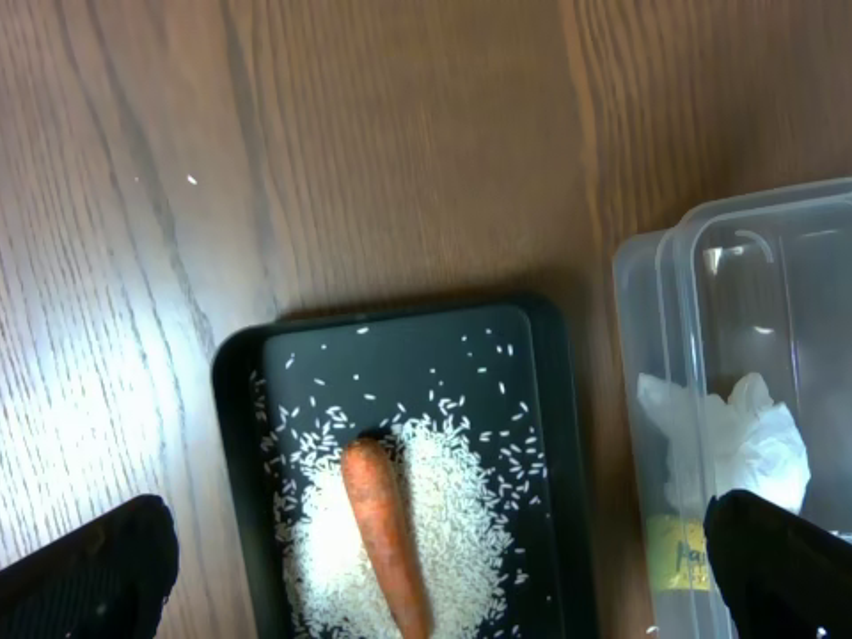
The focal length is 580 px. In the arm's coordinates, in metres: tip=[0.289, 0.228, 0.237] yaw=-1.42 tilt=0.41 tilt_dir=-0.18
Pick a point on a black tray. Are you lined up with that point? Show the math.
Black tray: at (407, 343)
Going straight down, the gripper lands at: (375, 347)
Offset right in the picture ~ 0.019 m
Offset up in the picture ~ 0.002 m
Picture right, in the arm's axes = (cos(yaw), sin(yaw)) = (cos(-1.42), sin(-1.42)) = (0.150, -0.989)
Picture up, in the arm's axes = (-sin(yaw), cos(yaw)) = (0.989, 0.150)
Move = offset right * picture right + offset up * picture up = 0.019 * (0.150, -0.989) + 0.002 * (0.989, 0.150) = (0.005, -0.018) m
New position = tip + move = (0.289, 0.228) + (0.005, -0.018) = (0.294, 0.210) m
Distance to move = sqrt(0.005**2 + (-0.018)**2) = 0.019 m
Lined up (within 0.02 m)? 0.019 < 0.02, so yes
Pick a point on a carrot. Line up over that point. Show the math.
Carrot: at (368, 473)
Going straight down, the gripper lands at: (375, 347)
Offset right in the picture ~ -0.005 m
Offset up in the picture ~ -0.067 m
Picture right, in the arm's axes = (cos(yaw), sin(yaw)) = (cos(-1.42), sin(-1.42)) = (0.150, -0.989)
Picture up, in the arm's axes = (-sin(yaw), cos(yaw)) = (0.989, 0.150)
Move = offset right * picture right + offset up * picture up = -0.005 * (0.150, -0.989) + (-0.067) * (0.989, 0.150) = (-0.067, -0.005) m
New position = tip + move = (0.289, 0.228) + (-0.067, -0.005) = (0.222, 0.223) m
Distance to move = sqrt((-0.067)**2 + (-0.005)**2) = 0.067 m
Lined up before moving (within 0.02 m)? 0.067 >= 0.02, so no
